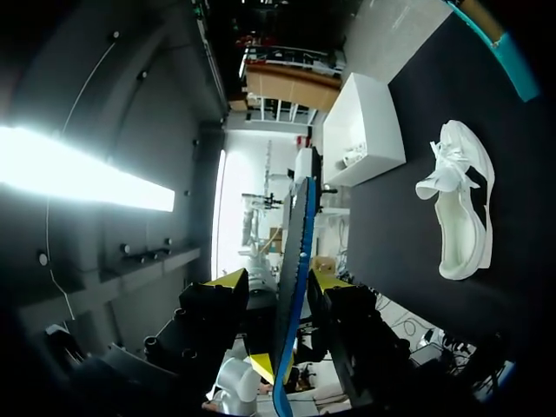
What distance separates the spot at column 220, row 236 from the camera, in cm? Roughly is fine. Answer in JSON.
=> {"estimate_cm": 490}
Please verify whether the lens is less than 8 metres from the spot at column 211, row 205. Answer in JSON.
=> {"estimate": true}
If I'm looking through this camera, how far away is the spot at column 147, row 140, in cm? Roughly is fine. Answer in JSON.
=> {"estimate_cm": 248}
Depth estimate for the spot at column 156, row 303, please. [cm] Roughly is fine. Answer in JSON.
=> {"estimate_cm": 287}
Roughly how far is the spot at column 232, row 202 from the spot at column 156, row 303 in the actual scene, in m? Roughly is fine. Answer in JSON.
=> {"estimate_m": 3.30}
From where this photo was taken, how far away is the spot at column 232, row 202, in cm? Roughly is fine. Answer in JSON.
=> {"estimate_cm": 496}
